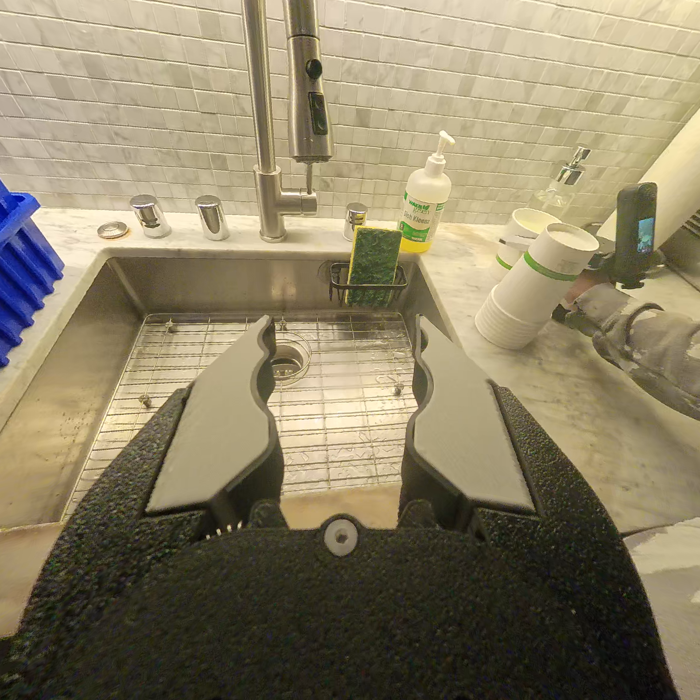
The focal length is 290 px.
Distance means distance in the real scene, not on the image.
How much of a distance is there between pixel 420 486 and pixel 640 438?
1.582 feet

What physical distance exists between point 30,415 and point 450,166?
772mm

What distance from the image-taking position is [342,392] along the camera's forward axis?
1.902 feet

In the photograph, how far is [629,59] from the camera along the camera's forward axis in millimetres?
487

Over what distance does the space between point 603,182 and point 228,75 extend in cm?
78.0

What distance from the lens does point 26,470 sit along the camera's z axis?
35.0cm

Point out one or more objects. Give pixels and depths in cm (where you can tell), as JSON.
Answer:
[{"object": "drain", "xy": [288, 358], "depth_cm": 63.1}, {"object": "steel sink", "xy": [113, 288], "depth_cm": 52.6}, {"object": "wet wire grid", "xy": [341, 428]}]

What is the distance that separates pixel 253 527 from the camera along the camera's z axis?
56 millimetres

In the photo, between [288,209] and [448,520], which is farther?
[288,209]

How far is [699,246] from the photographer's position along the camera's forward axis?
61.4 cm

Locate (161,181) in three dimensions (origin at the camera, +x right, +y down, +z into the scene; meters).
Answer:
(-0.347, -0.309, 0.540)

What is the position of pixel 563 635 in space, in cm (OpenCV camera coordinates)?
(3.0, 4.0, 4.1)

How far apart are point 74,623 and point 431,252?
2.102 feet

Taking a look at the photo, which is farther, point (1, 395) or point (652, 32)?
point (652, 32)

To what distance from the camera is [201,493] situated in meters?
0.062

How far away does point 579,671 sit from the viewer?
3.8 centimetres

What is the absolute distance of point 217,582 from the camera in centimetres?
4.6

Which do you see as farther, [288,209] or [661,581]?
[288,209]
